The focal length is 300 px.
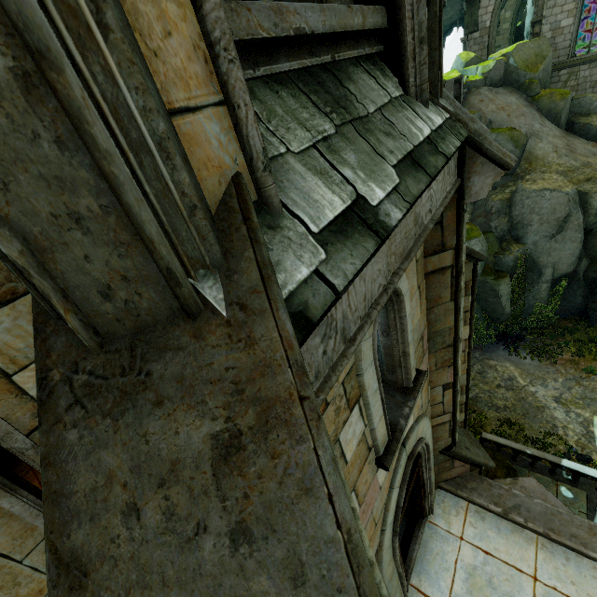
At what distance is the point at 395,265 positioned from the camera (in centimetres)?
221

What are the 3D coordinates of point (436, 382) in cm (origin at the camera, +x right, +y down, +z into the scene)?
(247, 152, 536)

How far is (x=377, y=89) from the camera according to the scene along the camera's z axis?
8.02 feet

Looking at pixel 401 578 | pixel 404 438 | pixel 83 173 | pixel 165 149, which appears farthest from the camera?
pixel 401 578

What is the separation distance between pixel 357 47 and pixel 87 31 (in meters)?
2.37

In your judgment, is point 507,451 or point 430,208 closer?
point 430,208

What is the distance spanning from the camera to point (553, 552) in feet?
20.0

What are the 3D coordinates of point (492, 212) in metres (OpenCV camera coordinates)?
(10.96, -4.89, 16.91)

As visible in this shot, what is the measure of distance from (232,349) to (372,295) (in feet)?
3.91

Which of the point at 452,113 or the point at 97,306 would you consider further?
the point at 452,113

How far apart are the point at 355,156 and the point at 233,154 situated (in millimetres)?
966

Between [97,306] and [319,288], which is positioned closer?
[97,306]

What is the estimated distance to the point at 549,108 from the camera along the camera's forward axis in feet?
66.6

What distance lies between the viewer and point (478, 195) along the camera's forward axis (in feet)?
11.9

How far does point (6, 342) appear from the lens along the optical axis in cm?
215

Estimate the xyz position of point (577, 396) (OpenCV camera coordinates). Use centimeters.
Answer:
(1345, 474, 1438)

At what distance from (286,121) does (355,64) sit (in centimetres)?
132

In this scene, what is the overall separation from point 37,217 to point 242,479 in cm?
95

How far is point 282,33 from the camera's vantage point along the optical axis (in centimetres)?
163

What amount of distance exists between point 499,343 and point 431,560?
14.9 metres

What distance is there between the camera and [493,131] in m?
19.2

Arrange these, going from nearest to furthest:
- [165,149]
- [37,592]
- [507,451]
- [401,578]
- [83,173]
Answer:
1. [83,173]
2. [165,149]
3. [37,592]
4. [401,578]
5. [507,451]

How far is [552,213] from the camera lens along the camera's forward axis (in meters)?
15.0
